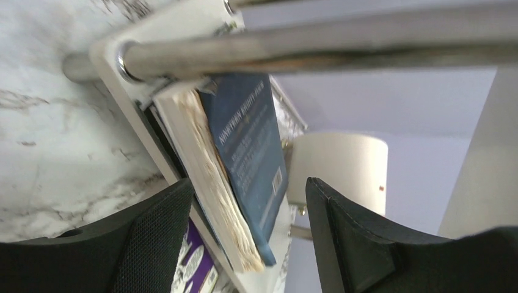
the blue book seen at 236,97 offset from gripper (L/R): Left by 1.3 cm
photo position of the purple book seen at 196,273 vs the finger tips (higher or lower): Lower
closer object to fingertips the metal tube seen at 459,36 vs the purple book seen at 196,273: The metal tube
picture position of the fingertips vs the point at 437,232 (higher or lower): Higher
